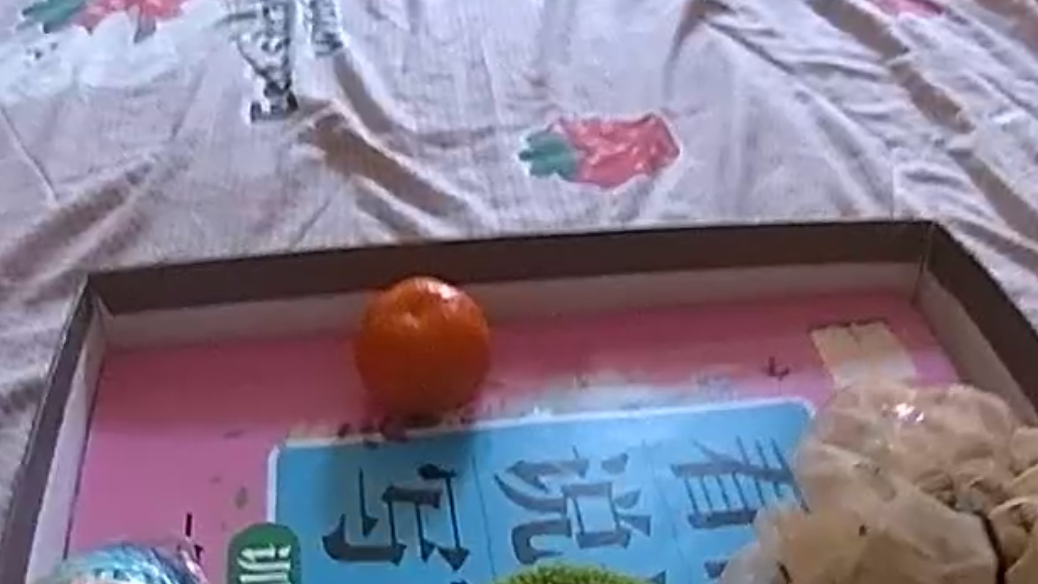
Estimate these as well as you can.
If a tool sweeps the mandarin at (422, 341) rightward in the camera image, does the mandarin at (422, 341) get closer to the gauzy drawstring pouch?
yes
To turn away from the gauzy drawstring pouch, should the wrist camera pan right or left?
left
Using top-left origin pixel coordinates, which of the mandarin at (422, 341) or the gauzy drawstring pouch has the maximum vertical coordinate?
the gauzy drawstring pouch
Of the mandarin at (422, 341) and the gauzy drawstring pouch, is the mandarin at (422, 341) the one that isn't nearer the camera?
yes
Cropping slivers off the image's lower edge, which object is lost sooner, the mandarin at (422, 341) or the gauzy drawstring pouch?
the gauzy drawstring pouch
